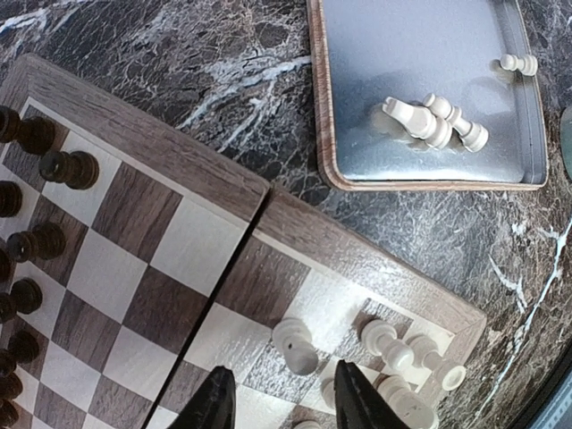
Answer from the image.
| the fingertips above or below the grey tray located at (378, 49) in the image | Below. |
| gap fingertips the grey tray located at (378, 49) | 16.5 centimeters. |
